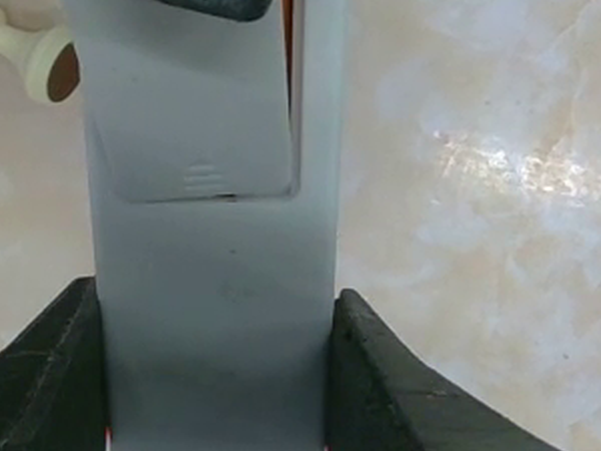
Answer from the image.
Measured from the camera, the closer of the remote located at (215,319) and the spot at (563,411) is the remote located at (215,319).
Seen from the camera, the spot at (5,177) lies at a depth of 26.8 centimeters.
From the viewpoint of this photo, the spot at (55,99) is 24.7 centimeters away.
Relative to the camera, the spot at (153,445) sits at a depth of 13.5 centimeters.
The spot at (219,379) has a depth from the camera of 13.2 centimeters.
